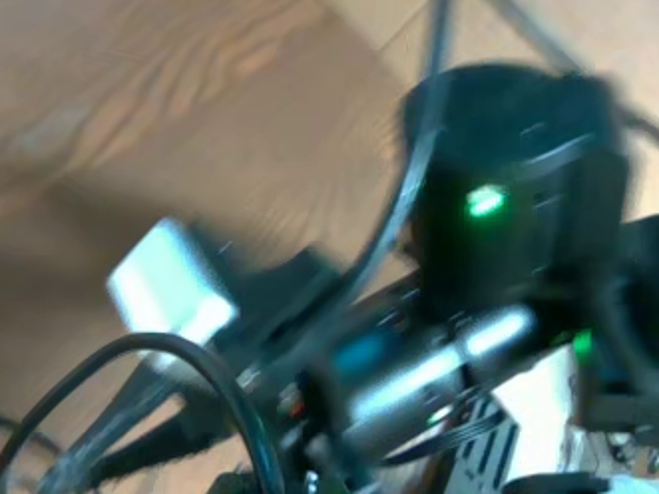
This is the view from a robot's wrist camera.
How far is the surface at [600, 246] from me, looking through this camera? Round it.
0.21 m.
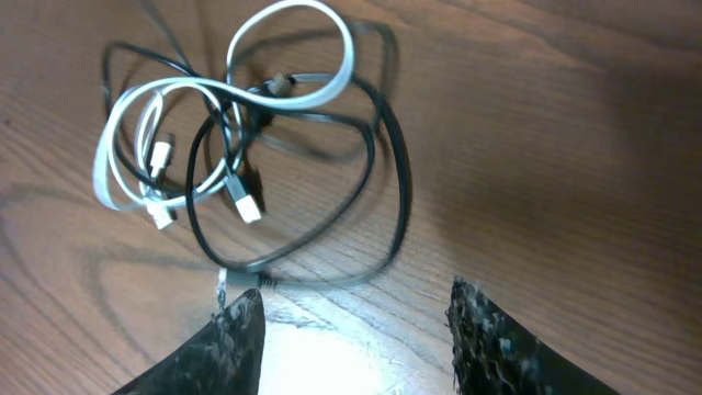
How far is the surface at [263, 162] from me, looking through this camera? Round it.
0.23 m.
